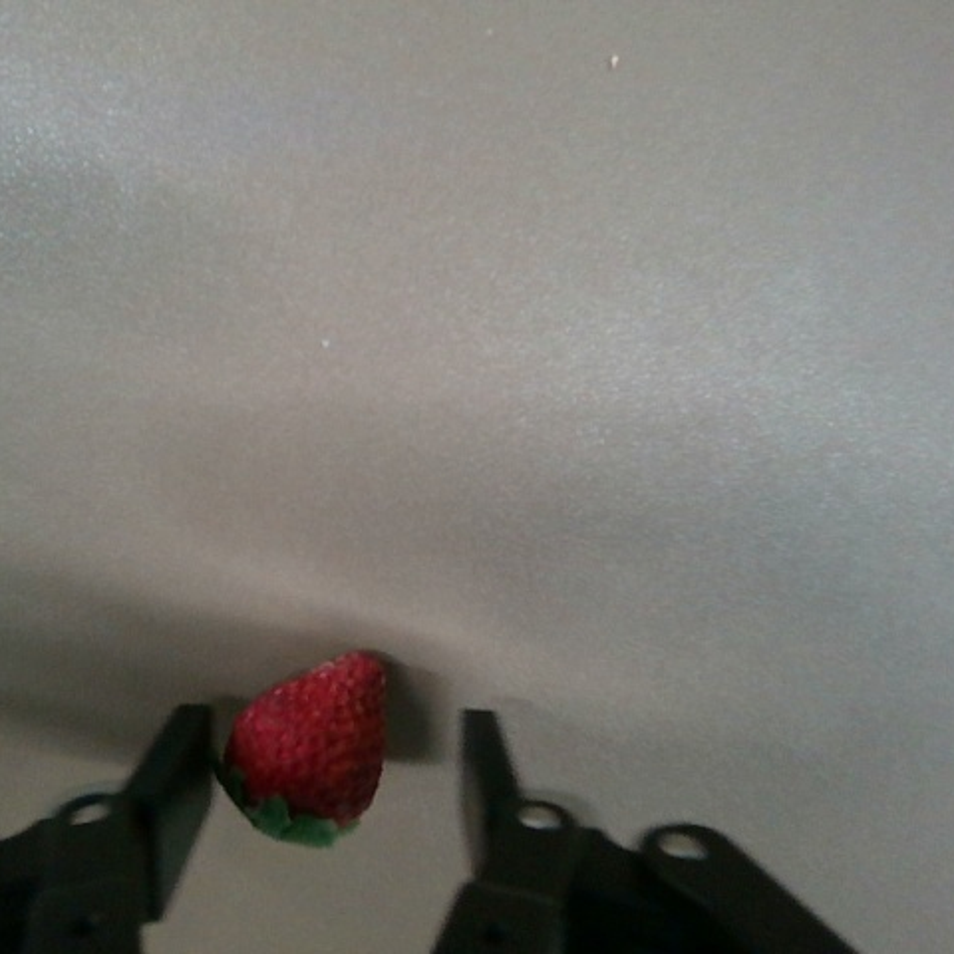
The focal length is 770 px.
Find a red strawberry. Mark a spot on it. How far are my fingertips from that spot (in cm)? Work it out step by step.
Where the fingertips would meet: at (335, 776), depth ≈ 16.4 cm
Red strawberry: at (313, 746), depth ≈ 14.0 cm
Ahead = object depth - fingertip depth = 14.0 - 16.4 = -2.4 cm
Right of the fingertips ≈ -0.3 cm
Down from the fingertips ≈ -1.5 cm
Straight-line distance = sqrt(ahead^2 + right^2 + down^2) = sqrt((-2.4)^2 + (-0.3)^2 + (-1.5)^2) = 2.8 cm
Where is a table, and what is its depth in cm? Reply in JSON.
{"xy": [378, 299], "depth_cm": 14.5}
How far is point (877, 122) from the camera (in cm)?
14.4
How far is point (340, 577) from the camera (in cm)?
15.6
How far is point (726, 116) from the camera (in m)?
0.142
